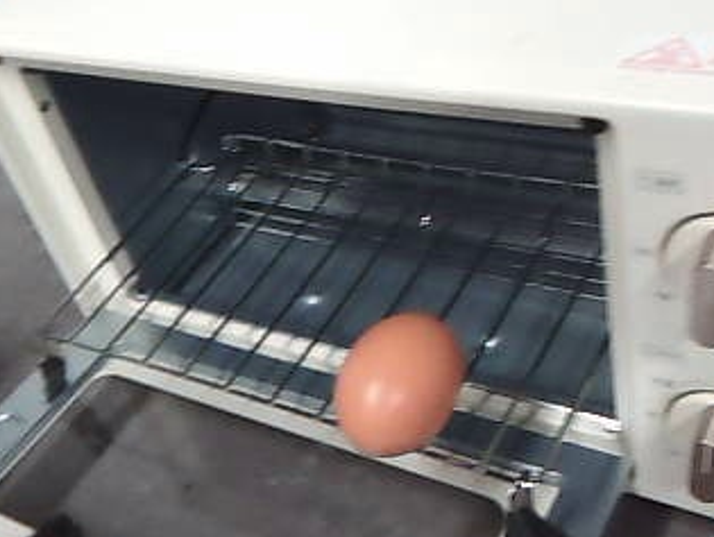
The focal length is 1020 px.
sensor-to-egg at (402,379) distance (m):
0.385
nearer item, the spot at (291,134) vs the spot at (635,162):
spot at (635,162)
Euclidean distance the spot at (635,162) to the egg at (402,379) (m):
0.130
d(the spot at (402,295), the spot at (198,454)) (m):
0.129
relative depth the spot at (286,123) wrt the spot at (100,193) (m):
0.093
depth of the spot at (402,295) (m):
0.519
